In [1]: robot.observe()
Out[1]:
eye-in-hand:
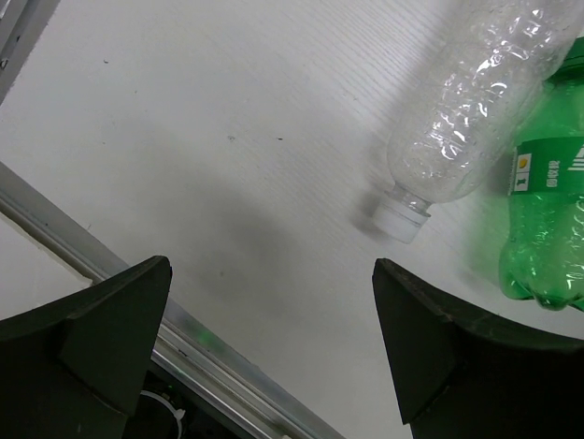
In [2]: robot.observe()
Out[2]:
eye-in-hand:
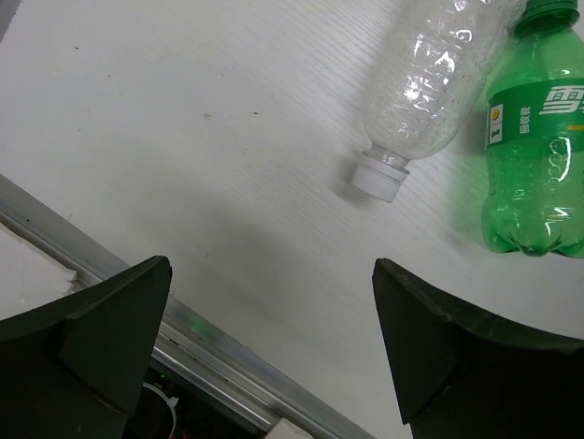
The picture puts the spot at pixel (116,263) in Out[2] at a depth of 29.1 cm.
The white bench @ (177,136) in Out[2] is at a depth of 26.9 cm.
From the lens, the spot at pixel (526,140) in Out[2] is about 21.0 cm away.
